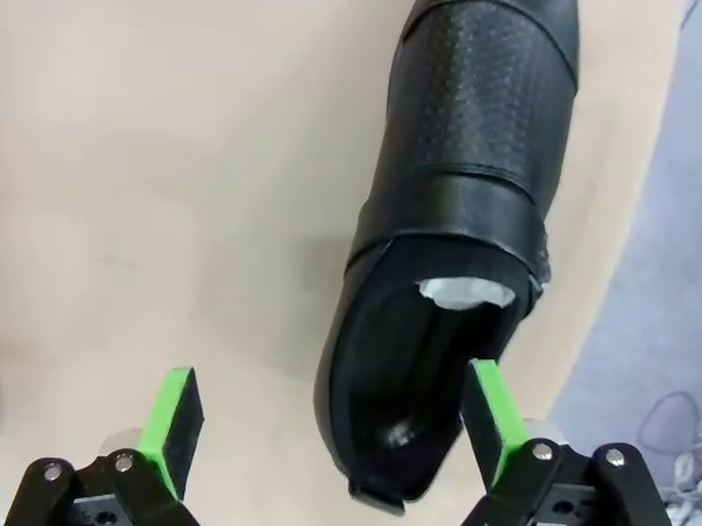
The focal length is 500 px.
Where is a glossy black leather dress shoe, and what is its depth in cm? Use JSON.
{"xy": [448, 265], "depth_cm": 15.3}
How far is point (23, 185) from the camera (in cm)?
25.9
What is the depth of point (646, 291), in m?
1.159
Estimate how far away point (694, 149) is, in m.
1.041
